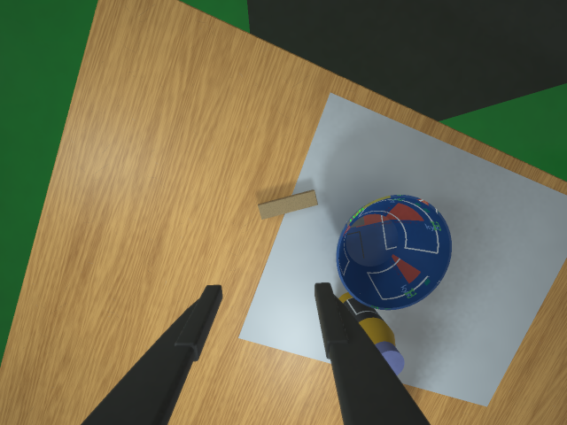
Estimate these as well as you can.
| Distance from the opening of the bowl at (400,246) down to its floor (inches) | 2.2 in |
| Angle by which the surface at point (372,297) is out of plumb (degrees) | 22 deg |
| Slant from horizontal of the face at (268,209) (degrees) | 0 deg |
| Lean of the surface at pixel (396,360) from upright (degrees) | 90 deg |
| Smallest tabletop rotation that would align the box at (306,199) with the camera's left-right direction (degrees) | 14 deg |
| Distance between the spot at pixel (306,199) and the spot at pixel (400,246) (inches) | 5.4 in |
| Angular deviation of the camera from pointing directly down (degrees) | 10 deg |
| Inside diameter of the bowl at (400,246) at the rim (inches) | 4.8 in |
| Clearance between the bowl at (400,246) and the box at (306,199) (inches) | 1.6 in |
